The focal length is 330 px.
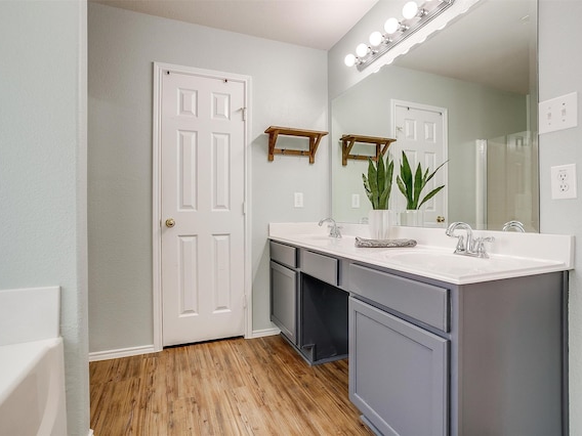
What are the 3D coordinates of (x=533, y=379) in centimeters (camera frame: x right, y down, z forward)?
(80, 53, 109)

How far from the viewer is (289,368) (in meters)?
2.04

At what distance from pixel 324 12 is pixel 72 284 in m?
2.17

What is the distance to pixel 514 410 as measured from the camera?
105 centimetres

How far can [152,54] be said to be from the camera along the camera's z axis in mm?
2312

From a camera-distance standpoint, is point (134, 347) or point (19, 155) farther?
point (134, 347)

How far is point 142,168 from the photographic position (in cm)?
229

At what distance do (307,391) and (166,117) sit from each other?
6.44ft

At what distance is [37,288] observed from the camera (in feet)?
3.74

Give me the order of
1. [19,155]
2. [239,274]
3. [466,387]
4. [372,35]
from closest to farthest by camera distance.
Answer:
[466,387]
[19,155]
[372,35]
[239,274]

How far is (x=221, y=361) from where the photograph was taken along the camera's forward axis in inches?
84.8

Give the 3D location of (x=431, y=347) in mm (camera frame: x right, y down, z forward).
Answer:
(438, 403, 1031)

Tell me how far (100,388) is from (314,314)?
4.11ft

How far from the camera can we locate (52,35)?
1.16 m

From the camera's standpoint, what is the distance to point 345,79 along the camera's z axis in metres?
2.53

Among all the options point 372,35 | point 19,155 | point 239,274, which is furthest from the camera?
point 239,274

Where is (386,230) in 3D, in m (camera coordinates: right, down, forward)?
(0.53, 0.07, 1.85)

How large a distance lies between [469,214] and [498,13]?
0.85m

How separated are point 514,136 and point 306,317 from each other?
4.75 feet

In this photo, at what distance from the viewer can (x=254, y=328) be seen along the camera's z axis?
2586 millimetres

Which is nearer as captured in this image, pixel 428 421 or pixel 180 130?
pixel 428 421

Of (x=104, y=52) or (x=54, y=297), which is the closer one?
(x=54, y=297)

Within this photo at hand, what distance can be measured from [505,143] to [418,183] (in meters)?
0.51
